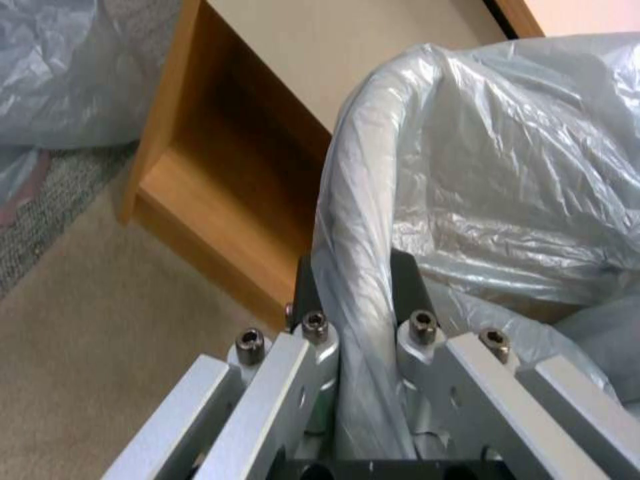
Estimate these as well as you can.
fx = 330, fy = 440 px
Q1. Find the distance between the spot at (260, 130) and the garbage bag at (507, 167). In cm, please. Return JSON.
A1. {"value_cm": 50.5}

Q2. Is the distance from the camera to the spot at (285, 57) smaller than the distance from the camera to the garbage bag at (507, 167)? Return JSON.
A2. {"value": false}

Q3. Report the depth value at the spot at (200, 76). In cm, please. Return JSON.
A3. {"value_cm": 41.0}

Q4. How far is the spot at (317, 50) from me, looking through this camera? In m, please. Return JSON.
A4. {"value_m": 0.280}

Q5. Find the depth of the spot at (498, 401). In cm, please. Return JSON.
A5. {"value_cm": 6.4}

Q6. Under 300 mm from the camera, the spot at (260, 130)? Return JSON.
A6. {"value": false}

